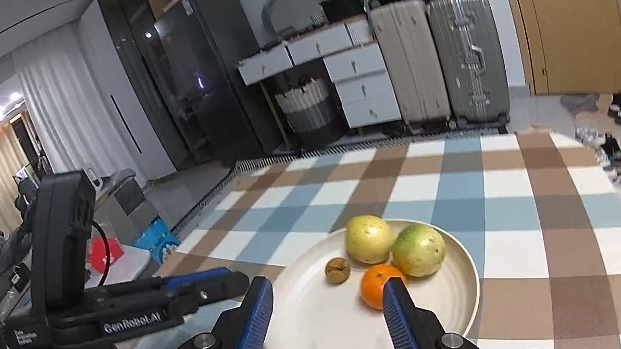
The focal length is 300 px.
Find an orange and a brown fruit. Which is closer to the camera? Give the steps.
Orange: pixel (376, 276), depth: about 24.9 cm
Brown fruit: pixel (338, 267), depth: about 29.4 cm
Depths: 24.9 < 29.4
Closer to the camera: orange
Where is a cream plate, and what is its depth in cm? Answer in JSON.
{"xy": [325, 341], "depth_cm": 24.8}
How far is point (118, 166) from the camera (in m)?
3.00
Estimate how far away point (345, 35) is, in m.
1.49
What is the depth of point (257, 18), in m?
2.03
